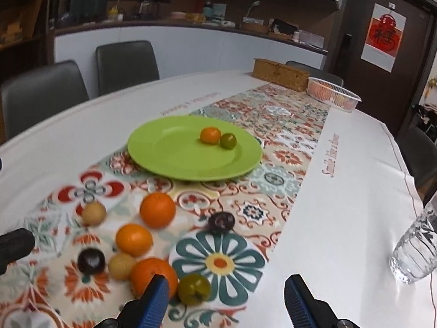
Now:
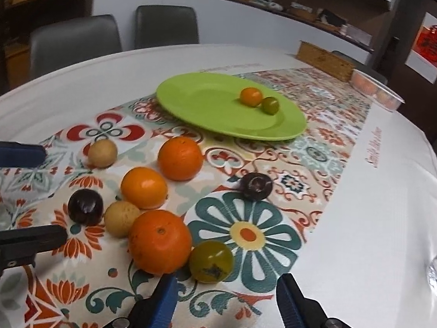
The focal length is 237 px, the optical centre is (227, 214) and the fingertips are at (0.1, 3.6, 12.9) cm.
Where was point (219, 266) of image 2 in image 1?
[200, 292]
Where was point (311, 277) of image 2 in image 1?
[275, 289]
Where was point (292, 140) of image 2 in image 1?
[250, 171]
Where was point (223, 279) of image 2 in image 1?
[205, 300]
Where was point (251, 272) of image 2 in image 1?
[226, 292]
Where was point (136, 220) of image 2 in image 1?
[133, 266]
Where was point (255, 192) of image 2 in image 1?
[220, 228]
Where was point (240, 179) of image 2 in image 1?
[208, 218]
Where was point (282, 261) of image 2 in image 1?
[250, 279]
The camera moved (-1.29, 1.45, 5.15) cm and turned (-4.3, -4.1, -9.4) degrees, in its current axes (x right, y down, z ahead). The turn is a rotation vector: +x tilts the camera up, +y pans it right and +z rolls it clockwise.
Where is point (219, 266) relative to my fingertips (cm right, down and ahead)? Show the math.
Same point in image 1: (200, 292)
Lens distortion: too large to triangulate
Estimated depth ≈ 14.0 cm
Right of the camera = (x - centre x) · depth / focal length = (219 - 227) · 14.0 / 237 = -0.5 cm
Down from the camera = (y - centre y) · depth / focal length = (266 - 214) · 14.0 / 237 = 3.1 cm
Offset = (right, down, depth) - fingertips = (-0.5, 3.1, 14.0) - (0.1, 3.6, 12.9) = (-0.6, -0.5, 1.1) cm
Between the fingers? maybe
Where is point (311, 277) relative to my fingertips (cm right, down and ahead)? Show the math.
Same point in image 1: (275, 289)
Lens distortion: too large to triangulate
Estimated depth ≈ 17.4 cm
Right of the camera ≈ 6.6 cm
Down from the camera ≈ 4.9 cm
Offset = (right, down, depth) - fingertips = (6.6, 4.9, 17.4) - (0.1, 3.6, 12.9) = (6.5, 1.3, 4.5) cm
Between the fingers? no
